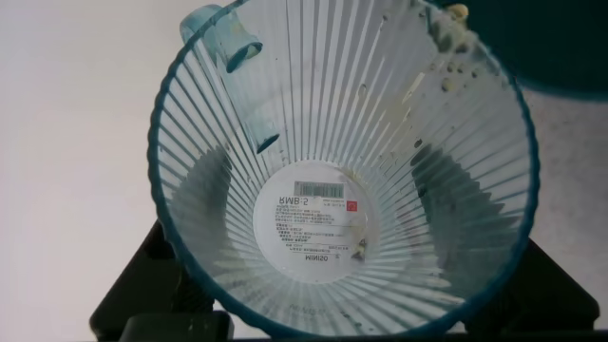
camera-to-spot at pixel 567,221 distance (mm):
287
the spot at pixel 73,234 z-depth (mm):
248
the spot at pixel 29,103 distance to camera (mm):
256
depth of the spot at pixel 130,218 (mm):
250
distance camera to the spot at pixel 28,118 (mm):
254
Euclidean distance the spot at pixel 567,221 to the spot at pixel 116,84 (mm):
430
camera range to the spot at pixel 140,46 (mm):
263
